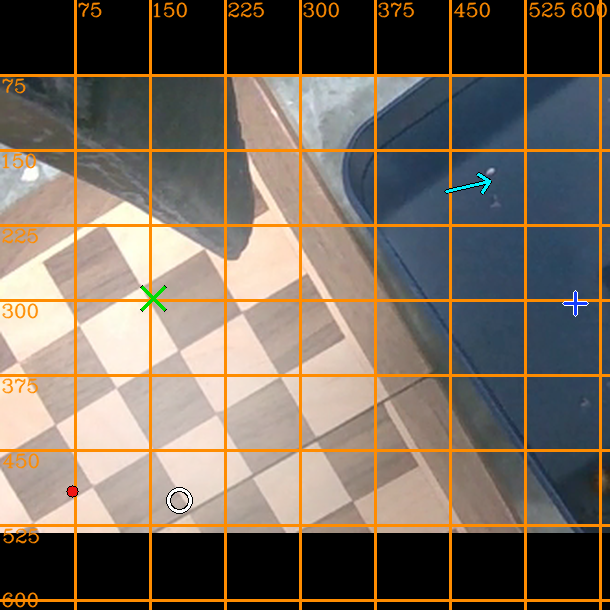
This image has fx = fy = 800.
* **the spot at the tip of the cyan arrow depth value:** 33 centimetres.
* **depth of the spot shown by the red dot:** 35 centimetres.
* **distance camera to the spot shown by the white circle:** 34 centimetres.
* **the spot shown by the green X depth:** 34 centimetres.
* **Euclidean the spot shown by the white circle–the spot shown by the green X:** 8 centimetres.
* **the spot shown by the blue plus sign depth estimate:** 32 centimetres.
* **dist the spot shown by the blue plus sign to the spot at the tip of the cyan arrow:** 6 centimetres.
